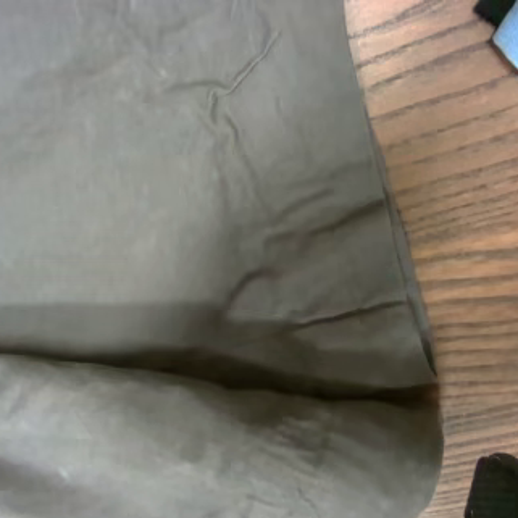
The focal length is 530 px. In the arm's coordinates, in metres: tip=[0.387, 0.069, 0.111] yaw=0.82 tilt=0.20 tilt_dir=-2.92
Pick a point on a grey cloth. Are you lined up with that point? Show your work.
Grey cloth: at (39, 184)
Where the gripper would land: (276, 285)
Error right in the picture ≈ -0.097 m
Error up in the picture ≈ 0.037 m
Picture right, in the arm's axes = (cos(yaw), sin(yaw)) = (cos(0.82), sin(0.82)) = (0.682, 0.731)
Picture up, in the arm's axes = (-sin(yaw), cos(yaw)) = (-0.731, 0.682)
Move = error right * picture right + error up * picture up = -0.097 * (0.682, 0.731) + 0.037 * (-0.731, 0.682) = (-0.093, -0.046) m
Goal = tip + move = (0.387, 0.069) + (-0.093, -0.046) = (0.294, 0.023) m
Distance to move = sqrt((-0.093)^2 + (-0.046)^2) = 0.104 m
Lined up (within 0.02 m)? 0.104 >= 0.02, so no
